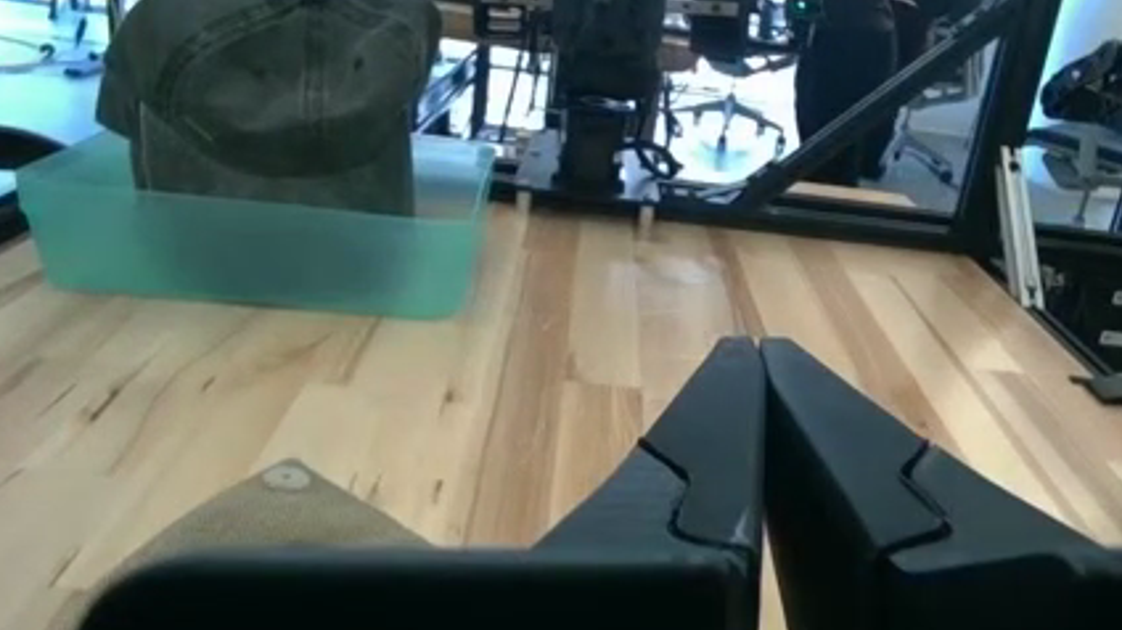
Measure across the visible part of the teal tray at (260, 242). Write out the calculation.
Real size ≈ 24.8 cm
Opposite edges: (30, 224), (482, 228)
Size in pixels = sqrt((482 - 30)^2 + (228 - 224)^2) = 452 px
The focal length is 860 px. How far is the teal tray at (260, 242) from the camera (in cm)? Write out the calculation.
Distance = focal length * real size / size in pixels = 860 * 24.8 / 452 = 47.2 cm
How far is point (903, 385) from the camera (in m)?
0.542
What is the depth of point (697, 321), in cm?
58.2
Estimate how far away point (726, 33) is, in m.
0.600
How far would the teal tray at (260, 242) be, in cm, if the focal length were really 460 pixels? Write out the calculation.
Distance = focal length * real size / size in pixels = 460 * 24.8 / 452 = 25.2 cm
